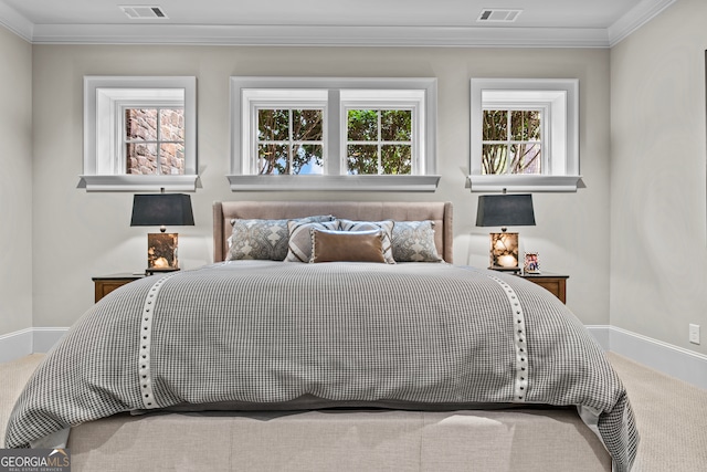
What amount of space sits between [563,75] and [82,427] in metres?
4.07

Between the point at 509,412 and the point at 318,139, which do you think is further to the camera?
the point at 318,139

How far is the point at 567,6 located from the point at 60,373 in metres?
3.83

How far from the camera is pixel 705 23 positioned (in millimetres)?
3055

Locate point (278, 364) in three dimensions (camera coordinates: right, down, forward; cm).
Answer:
(-23, 39, 156)

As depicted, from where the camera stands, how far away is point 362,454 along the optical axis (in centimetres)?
156

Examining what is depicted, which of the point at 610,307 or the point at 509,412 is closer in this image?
the point at 509,412

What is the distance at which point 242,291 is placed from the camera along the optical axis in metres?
1.71

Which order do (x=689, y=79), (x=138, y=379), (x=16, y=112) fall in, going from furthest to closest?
(x=16, y=112) > (x=689, y=79) > (x=138, y=379)

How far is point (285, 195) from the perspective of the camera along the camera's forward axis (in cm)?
407

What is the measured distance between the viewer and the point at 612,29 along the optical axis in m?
4.00

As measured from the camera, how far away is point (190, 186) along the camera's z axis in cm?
404

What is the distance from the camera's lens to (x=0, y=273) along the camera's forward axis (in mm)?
3643

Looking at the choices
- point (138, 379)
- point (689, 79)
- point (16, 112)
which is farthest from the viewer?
point (16, 112)

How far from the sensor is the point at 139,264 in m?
4.04

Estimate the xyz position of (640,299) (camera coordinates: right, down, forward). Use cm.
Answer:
(211, 46, 373)

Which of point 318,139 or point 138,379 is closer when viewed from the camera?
point 138,379

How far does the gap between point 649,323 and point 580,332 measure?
2432 mm

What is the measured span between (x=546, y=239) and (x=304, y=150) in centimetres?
212

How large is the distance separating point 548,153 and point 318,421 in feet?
11.5

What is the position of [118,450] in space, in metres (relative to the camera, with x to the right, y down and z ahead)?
(-0.71, 0.65, 1.53)

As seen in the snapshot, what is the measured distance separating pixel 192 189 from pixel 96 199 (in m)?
0.76

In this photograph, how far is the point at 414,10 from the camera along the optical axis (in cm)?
371
